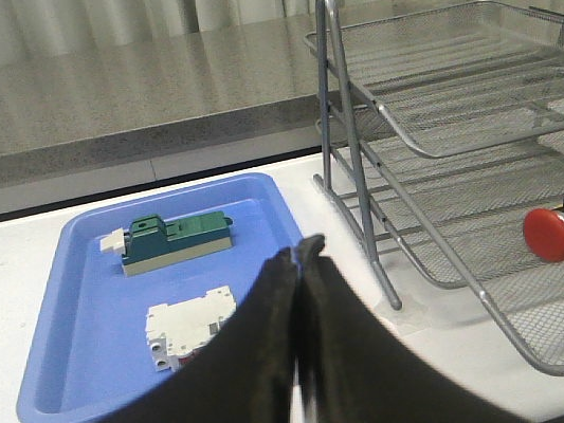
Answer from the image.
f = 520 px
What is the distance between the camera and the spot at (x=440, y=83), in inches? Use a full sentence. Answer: In this image, the depth of the spot at (x=440, y=83) is roughly 20.8 in.
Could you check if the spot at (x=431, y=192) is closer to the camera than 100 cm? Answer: yep
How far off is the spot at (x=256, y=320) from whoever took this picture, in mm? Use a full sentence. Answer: In this image, the depth of the spot at (x=256, y=320) is roughly 89 mm.
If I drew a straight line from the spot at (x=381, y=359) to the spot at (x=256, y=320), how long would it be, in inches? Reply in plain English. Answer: Straight-line distance, the spot at (x=381, y=359) to the spot at (x=256, y=320): 0.9 in.
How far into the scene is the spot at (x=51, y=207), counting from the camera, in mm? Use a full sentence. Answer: The z-distance from the camera to the spot at (x=51, y=207) is 752 mm.
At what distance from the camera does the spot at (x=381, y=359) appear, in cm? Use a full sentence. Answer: The spot at (x=381, y=359) is at a depth of 7.5 cm.
